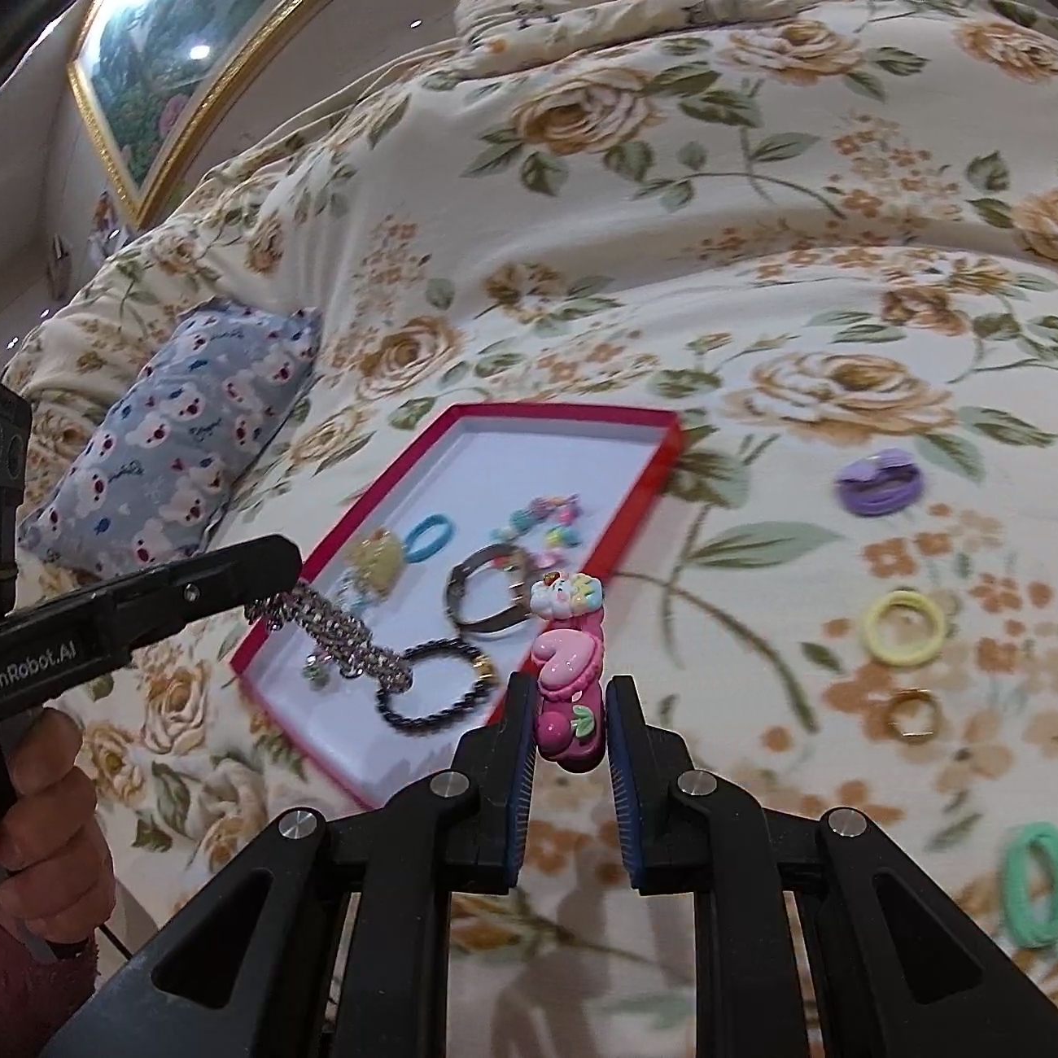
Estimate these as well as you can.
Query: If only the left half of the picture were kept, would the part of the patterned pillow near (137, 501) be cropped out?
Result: no
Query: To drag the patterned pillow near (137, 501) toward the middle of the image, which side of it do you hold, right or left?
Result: right
